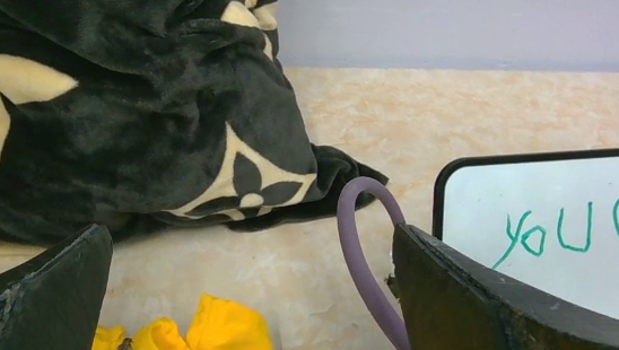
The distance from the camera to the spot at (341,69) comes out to 73.7 cm.
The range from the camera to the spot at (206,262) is 47.0 cm.
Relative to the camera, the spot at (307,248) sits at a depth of 50.2 cm.
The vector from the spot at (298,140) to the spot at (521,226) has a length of 23.3 cm.
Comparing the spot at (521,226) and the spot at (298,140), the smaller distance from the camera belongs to the spot at (521,226).
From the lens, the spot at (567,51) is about 80.1 cm away.
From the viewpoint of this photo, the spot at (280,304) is 45.2 cm away.
